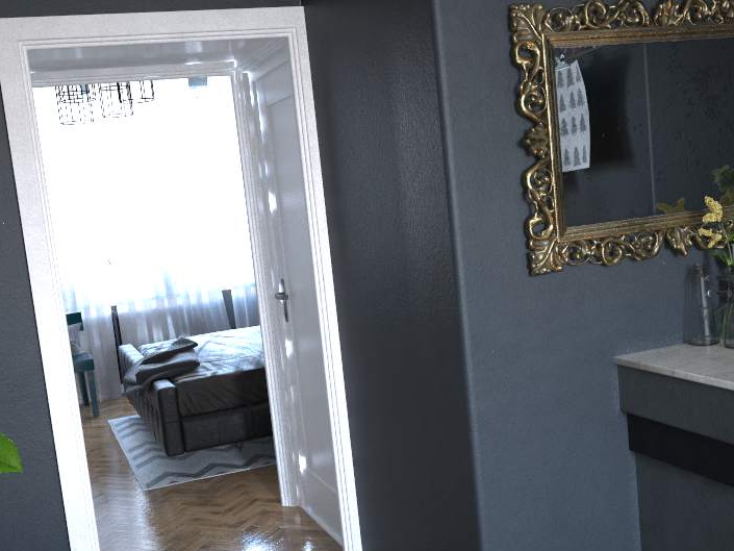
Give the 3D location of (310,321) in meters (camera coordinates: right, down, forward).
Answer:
(-0.25, 0.21, 4.14)

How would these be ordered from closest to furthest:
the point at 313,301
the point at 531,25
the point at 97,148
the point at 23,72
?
the point at 531,25, the point at 23,72, the point at 313,301, the point at 97,148

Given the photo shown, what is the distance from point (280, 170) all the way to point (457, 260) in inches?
70.9

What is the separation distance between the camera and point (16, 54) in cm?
321

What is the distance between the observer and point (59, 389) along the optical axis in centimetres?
331

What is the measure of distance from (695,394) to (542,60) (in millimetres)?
1026

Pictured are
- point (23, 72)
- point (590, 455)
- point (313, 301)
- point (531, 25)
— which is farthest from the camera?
point (313, 301)

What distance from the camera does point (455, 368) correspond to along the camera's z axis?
8.98ft

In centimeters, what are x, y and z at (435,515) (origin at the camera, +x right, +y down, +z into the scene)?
(23, 79, 302)

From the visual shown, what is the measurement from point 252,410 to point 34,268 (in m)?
2.36

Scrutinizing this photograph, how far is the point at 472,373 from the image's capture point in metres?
2.68

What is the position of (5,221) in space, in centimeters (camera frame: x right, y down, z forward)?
(-129, -19, 326)

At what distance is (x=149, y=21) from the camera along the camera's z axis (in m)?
3.37

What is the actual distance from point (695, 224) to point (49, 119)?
6.00 metres

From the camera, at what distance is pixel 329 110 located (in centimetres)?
346

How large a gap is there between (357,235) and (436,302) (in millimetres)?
646

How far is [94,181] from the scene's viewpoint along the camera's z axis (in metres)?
7.75

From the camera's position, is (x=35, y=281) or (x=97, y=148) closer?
(x=35, y=281)

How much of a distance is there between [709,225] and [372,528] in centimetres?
171

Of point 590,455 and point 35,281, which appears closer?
point 590,455

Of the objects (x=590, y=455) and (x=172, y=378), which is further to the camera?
(x=172, y=378)

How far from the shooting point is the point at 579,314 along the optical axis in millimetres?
2805

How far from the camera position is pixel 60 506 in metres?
3.37
